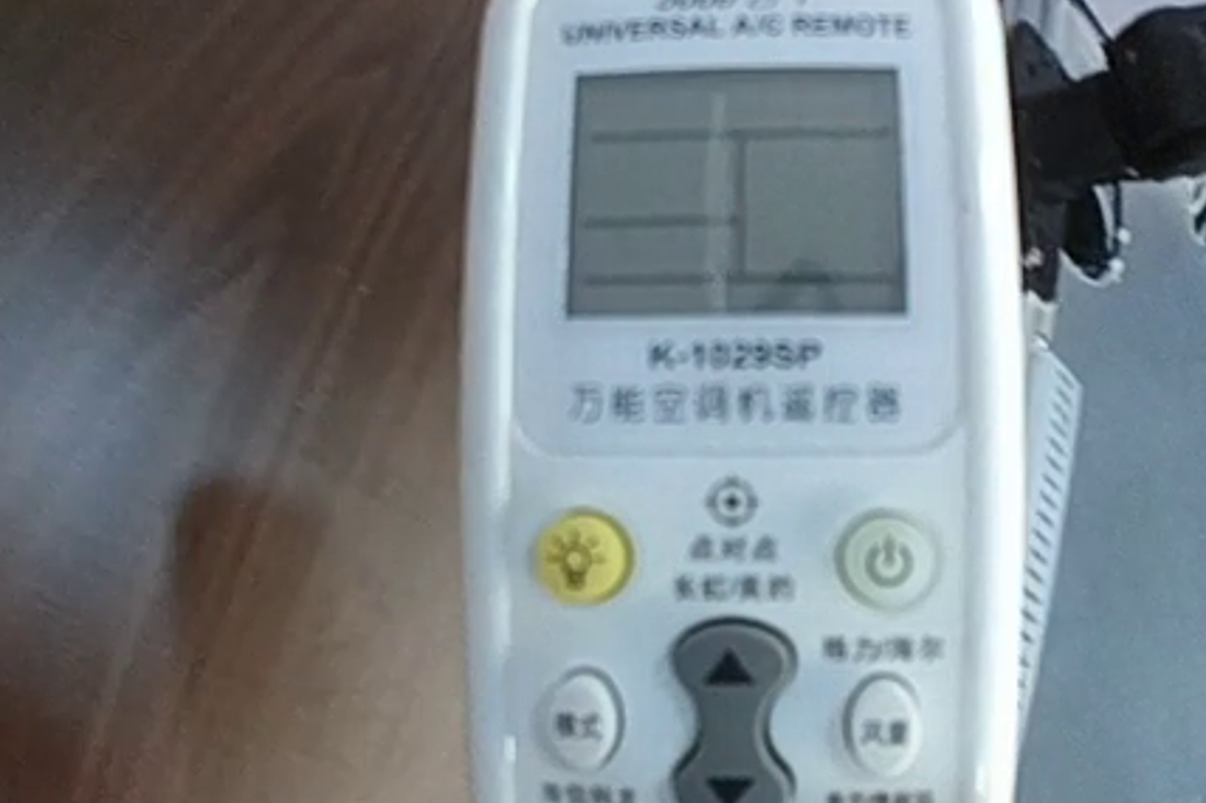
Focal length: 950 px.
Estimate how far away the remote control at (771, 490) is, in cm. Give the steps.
Actual span ~ 4.7 cm
Edges: (466, 490), (1024, 490)
Apparent span = 1024 - 466 = 558 px
Distance = focal length * actual span / apparent span = 950 * 4.7 / 558 = 8.0 cm
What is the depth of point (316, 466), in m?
0.25
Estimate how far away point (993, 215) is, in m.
0.08
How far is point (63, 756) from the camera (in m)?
0.18
